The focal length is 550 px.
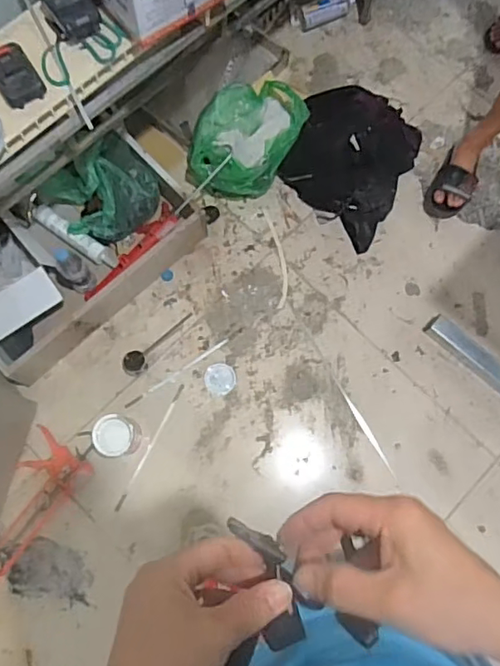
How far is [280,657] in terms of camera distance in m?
0.393

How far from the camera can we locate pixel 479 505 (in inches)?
55.24

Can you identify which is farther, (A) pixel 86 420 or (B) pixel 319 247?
(B) pixel 319 247

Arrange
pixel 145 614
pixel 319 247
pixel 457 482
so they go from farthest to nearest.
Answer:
1. pixel 319 247
2. pixel 457 482
3. pixel 145 614

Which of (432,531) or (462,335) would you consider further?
(462,335)

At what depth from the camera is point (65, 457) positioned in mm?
1412

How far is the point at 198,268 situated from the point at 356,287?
446 mm

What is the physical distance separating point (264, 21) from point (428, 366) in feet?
3.887

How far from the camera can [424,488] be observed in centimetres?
141.7

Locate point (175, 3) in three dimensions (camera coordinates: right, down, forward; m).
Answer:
(-0.138, -0.610, 1.021)

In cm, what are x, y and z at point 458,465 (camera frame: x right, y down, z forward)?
(53.8, 34.1, 143.2)

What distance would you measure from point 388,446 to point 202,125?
3.227 feet

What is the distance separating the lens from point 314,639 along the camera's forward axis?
1.299 ft

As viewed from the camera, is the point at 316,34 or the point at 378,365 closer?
the point at 378,365

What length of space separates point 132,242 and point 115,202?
0.120 m

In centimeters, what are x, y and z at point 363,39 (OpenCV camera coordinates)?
(34.9, -90.4, 170.3)

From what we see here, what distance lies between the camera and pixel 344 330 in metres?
1.508

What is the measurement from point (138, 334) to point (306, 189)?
2.084ft

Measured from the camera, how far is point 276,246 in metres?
1.567

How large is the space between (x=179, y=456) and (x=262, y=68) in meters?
1.146

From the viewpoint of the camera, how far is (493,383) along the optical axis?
1487 mm

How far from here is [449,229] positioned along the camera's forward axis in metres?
1.600

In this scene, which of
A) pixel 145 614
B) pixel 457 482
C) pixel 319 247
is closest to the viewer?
pixel 145 614
